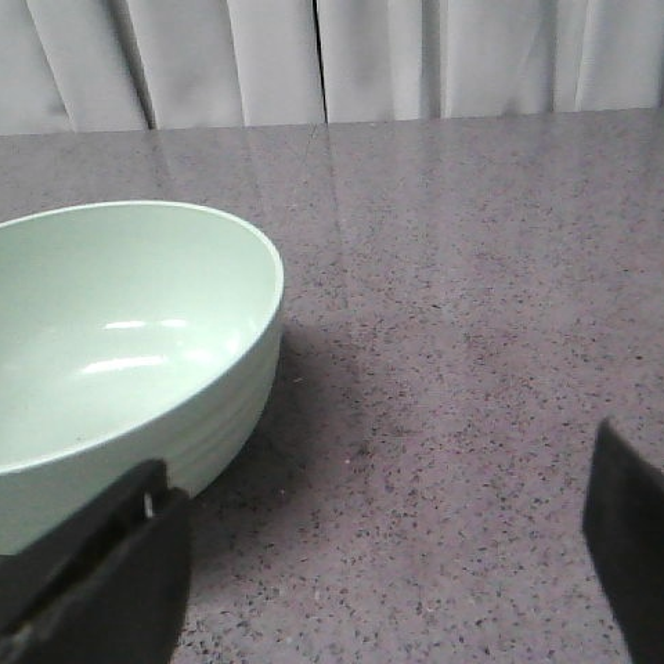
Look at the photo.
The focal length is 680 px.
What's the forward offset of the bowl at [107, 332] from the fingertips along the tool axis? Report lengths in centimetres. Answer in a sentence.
The bowl at [107, 332] lies ahead of the gripper tips, along the gripper axis, by 26.0cm.
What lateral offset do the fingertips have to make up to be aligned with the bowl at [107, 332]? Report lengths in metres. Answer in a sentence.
Lining my fingers up with the bowl at [107, 332] takes a sideways move of 0.153m to the left.
